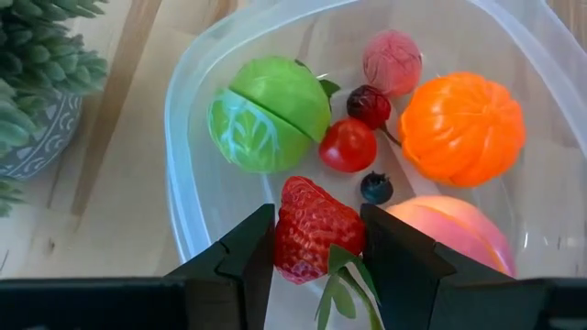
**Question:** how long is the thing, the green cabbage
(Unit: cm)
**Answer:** 4.4 centimeters

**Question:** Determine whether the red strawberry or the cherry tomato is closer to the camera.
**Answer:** the red strawberry

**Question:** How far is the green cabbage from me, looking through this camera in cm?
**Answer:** 11.9 centimeters

